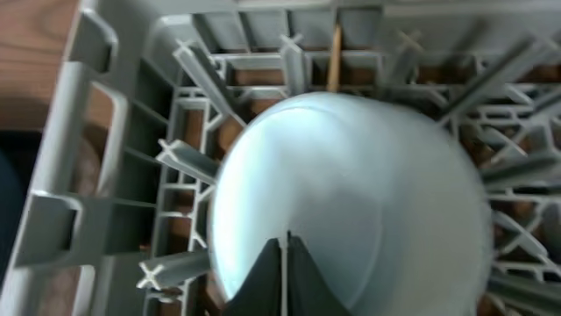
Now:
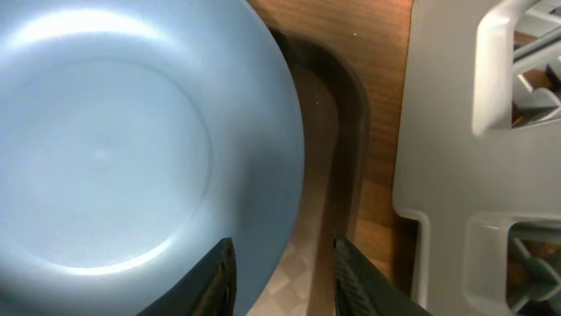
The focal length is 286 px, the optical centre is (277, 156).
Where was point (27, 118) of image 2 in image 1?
out of view
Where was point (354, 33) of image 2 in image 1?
hidden
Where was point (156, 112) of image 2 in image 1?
out of view
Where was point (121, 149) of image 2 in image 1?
out of view
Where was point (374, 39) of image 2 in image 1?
hidden
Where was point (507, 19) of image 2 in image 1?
[113, 99]
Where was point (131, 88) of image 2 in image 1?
out of view
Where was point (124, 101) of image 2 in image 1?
out of view
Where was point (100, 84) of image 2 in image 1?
out of view
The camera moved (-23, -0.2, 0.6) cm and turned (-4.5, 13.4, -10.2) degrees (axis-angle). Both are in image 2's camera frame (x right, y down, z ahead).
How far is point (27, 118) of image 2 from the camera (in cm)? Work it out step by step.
In image 1: out of view, so can't triangulate
Depth ≈ 15.1 cm
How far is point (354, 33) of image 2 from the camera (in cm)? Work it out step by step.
In image 1: hidden, so can't triangulate
Depth ≈ 19.7 cm
